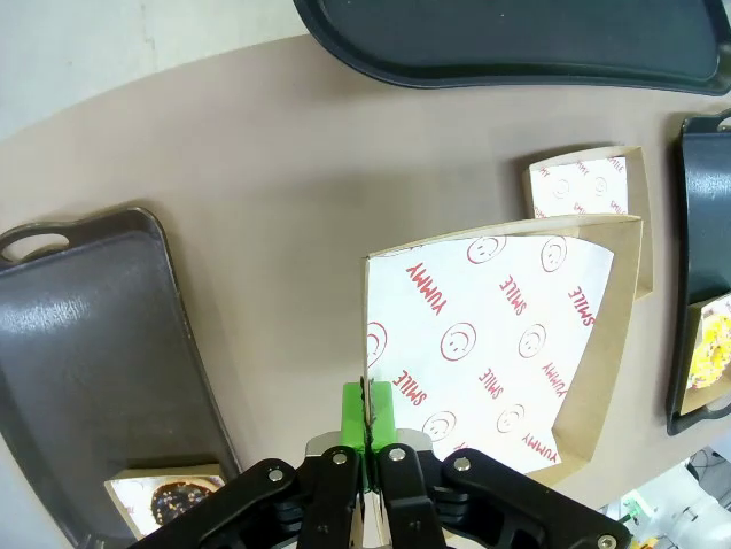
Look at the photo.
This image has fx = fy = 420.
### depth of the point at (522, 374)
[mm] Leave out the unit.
167

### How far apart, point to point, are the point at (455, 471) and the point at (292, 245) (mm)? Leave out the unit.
253

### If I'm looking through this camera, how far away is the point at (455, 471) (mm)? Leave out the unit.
93

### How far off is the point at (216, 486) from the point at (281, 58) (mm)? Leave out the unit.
372

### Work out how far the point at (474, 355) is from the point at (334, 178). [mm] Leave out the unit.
202

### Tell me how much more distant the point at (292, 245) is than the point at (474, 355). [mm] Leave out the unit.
167

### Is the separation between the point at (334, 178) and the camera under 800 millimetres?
yep

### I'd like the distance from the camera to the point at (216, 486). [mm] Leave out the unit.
331

